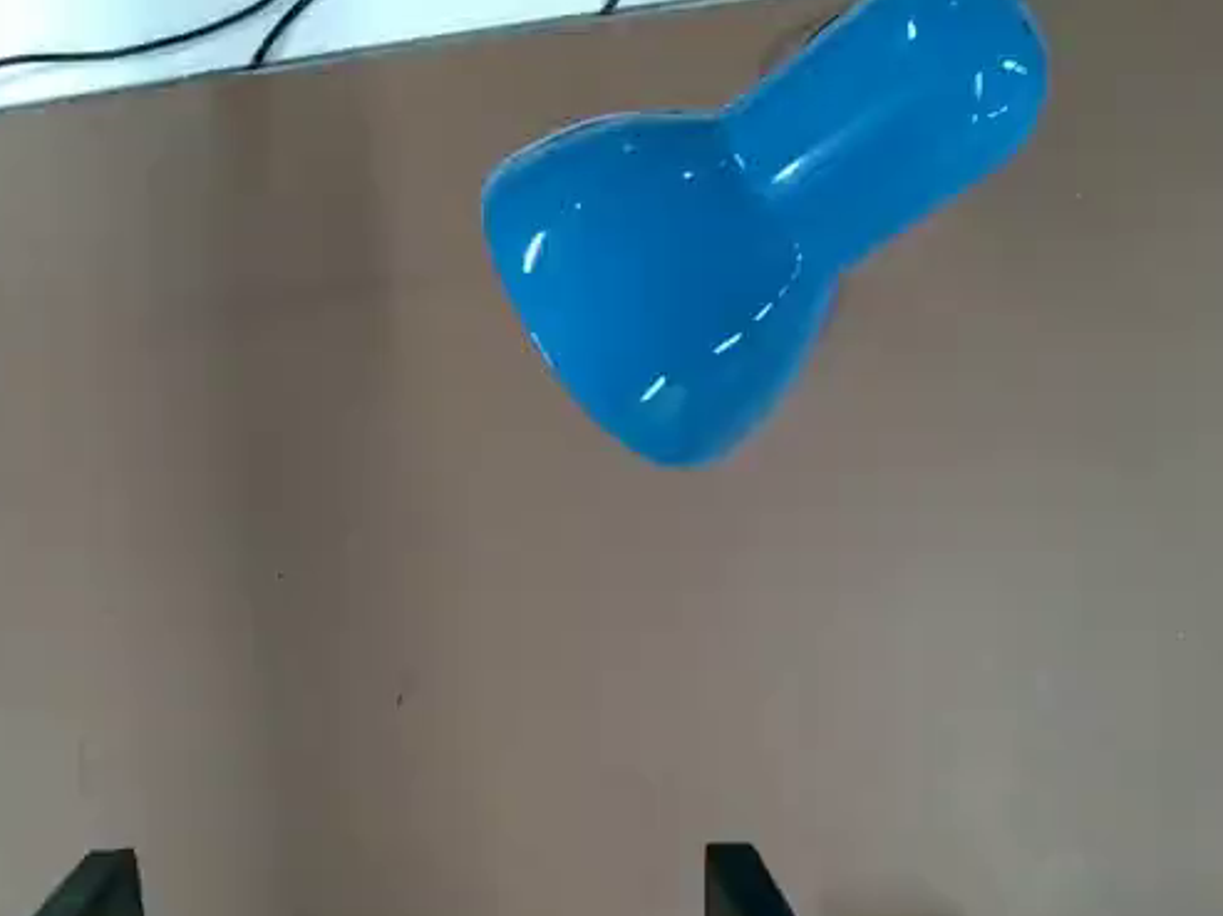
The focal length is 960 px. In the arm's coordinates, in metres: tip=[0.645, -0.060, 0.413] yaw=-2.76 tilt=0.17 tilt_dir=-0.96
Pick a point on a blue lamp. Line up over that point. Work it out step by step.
Blue lamp: pixel (671, 249)
Going straight down, the gripper lands at: (499, 642)
Error right in the picture ~ 0.053 m
Error up in the picture ~ 0.125 m
Picture right, in the arm's axes = (cos(yaw), sin(yaw)) = (cos(-2.76), sin(-2.76)) = (-0.928, -0.372)
Picture up, in the arm's axes = (-sin(yaw), cos(yaw)) = (0.372, -0.928)
Move = error right * picture right + error up * picture up = 0.053 * (-0.928, -0.372) + 0.125 * (0.372, -0.928) = (-0.003, -0.136) m
Goal = tip + move = (0.645, -0.060) + (-0.003, -0.136) = (0.642, -0.196) m
Length of the move = sqrt((-0.003)**2 + (-0.136)**2) = 0.136 m
Lined up already (within 0.02 m)? 0.136 >= 0.02, so no
